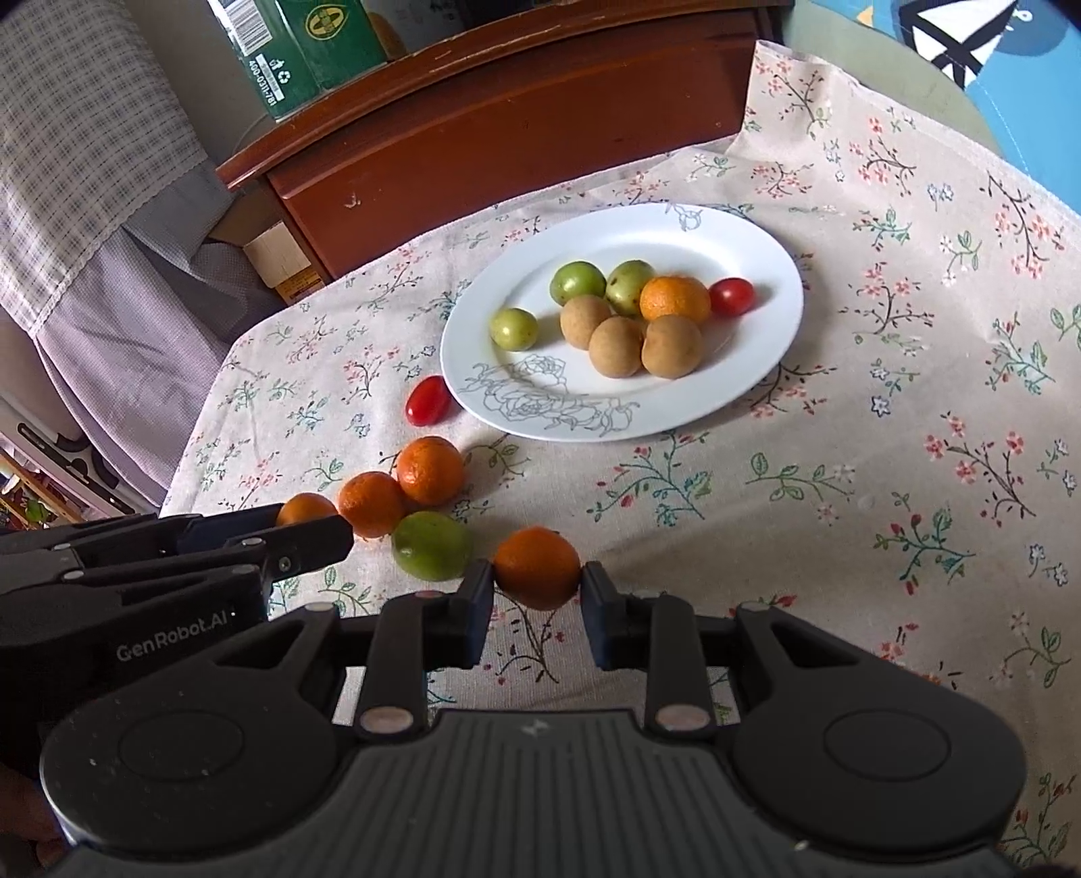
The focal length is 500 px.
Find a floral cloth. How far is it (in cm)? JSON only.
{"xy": [891, 489], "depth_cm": 16.1}
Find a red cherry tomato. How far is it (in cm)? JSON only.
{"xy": [734, 294], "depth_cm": 22.7}
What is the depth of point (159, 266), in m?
0.46
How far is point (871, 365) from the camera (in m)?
0.19
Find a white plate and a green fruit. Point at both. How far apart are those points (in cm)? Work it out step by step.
White plate: pixel (546, 392), depth ≈ 24.7 cm
Green fruit: pixel (433, 547), depth ≈ 19.5 cm
Gap in the image plane ≈ 8.2 cm
Depth gap = 24.7 - 19.5 = 5.2 cm
Straight-line distance = √(gap in the image plane² + depth gap²) = √(8.2² + 5.2²) = 9.7 cm
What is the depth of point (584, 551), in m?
0.20
